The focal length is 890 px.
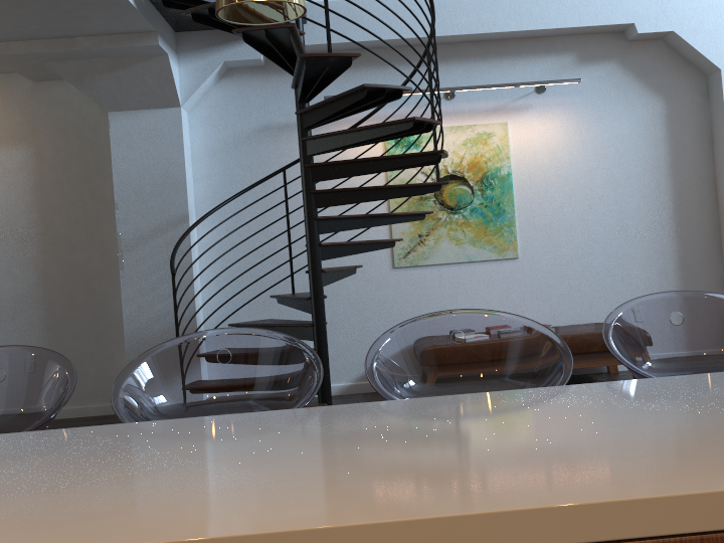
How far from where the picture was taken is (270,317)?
7.79m

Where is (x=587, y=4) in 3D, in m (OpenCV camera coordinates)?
(1.93, -2.28, 7.45)

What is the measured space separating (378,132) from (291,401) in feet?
12.2

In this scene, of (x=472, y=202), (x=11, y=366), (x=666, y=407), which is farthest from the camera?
(x=472, y=202)

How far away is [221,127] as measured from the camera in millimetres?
7759

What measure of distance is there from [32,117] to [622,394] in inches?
275

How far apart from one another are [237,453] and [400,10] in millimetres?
6396

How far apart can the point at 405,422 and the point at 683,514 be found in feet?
2.29

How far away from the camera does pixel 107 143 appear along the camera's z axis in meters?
7.76

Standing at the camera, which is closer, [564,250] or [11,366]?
[11,366]

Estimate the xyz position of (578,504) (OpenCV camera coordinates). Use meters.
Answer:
(0.27, 0.29, 1.11)

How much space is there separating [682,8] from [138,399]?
662 cm

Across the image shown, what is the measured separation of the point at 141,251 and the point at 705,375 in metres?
6.09

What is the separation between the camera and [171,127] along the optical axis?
746 cm

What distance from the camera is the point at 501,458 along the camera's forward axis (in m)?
1.38

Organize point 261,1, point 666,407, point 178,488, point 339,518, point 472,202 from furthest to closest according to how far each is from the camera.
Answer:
point 472,202 → point 666,407 → point 261,1 → point 178,488 → point 339,518

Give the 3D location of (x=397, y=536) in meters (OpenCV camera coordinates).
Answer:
(0.04, 0.33, 1.11)

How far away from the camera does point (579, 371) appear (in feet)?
25.6

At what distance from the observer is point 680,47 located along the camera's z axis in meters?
7.64

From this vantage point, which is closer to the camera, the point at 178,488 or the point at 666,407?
the point at 178,488

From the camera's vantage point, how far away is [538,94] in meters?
7.76

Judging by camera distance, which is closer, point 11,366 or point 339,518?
point 339,518

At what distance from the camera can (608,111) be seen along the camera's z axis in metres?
7.76
